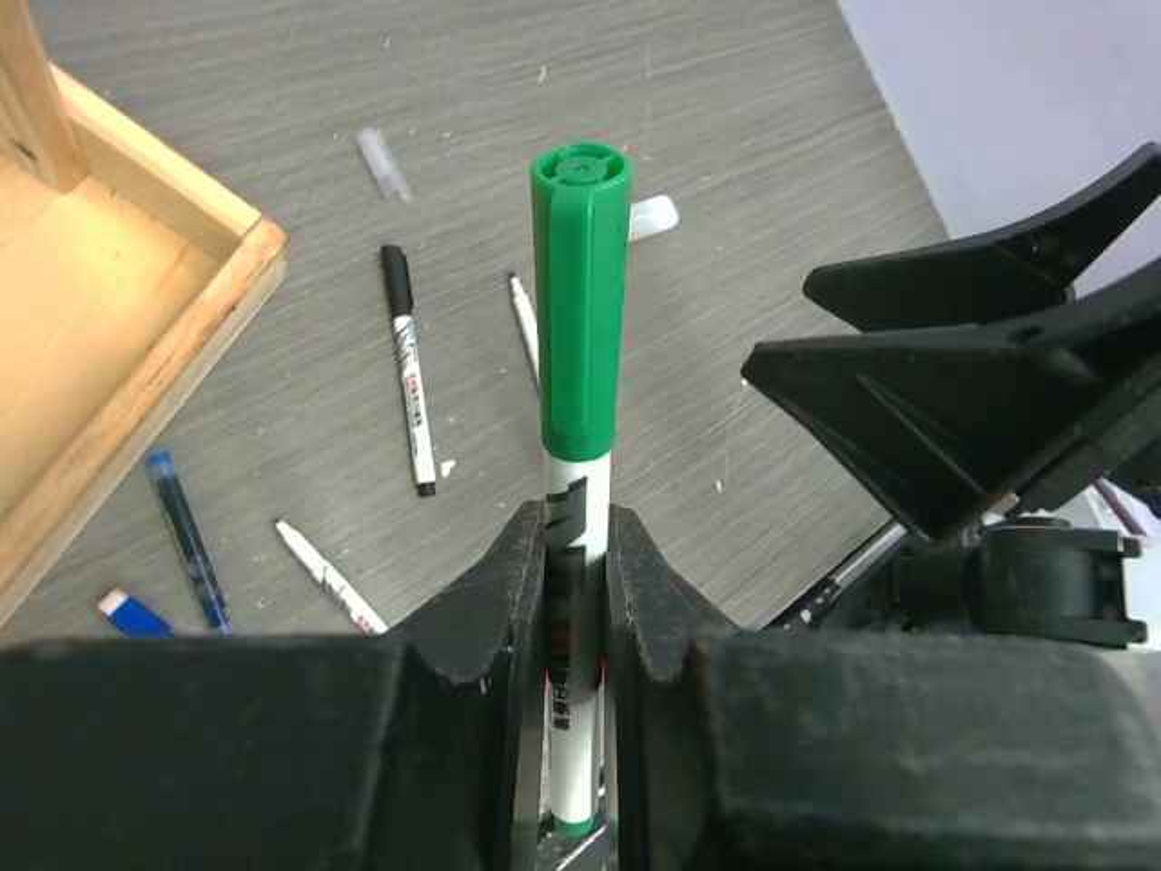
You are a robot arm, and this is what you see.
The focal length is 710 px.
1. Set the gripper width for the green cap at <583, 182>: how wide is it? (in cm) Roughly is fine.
~1 cm
